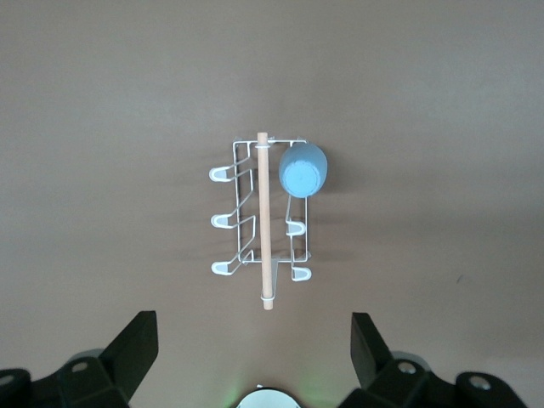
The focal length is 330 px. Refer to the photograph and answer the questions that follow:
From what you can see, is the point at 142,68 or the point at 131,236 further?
the point at 131,236

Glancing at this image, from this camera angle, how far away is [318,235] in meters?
0.63

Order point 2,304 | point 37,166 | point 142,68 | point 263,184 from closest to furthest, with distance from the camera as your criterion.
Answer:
point 263,184 < point 142,68 < point 37,166 < point 2,304

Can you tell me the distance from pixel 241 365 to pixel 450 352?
1.429 ft

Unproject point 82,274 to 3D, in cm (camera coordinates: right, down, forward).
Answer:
(-39.7, 13.9, 67.4)

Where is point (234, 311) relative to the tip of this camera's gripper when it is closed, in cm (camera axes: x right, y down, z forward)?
(-7.3, 15.1, 51.1)

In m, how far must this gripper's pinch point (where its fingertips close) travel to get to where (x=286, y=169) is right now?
0.31

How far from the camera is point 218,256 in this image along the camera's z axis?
2.137 ft

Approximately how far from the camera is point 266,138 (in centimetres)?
42.4

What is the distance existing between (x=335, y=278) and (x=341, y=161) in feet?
0.75

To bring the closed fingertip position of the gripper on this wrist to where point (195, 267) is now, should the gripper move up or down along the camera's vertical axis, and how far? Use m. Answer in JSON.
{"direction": "down", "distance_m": 0.057}

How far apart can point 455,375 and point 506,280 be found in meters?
0.23

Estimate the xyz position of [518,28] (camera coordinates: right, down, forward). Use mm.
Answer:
(400, -295, 538)

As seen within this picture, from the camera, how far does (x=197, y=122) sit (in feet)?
1.96

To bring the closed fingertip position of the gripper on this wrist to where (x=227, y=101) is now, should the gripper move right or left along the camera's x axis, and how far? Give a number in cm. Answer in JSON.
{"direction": "left", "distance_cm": 7.4}

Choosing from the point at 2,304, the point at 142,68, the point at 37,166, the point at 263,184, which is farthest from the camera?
the point at 2,304

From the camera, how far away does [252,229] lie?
2.083 feet

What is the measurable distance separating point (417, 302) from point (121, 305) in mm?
607

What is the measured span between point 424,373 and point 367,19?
585mm

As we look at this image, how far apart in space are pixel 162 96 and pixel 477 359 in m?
0.81

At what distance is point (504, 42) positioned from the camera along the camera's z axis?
54.4 cm

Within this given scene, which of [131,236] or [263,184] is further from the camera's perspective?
[131,236]

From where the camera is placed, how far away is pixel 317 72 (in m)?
0.57

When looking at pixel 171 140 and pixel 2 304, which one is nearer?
pixel 171 140

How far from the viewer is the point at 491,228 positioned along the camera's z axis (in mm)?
611

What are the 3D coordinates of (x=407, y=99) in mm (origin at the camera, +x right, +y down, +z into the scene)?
(231, -188, 570)

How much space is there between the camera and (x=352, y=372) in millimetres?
693
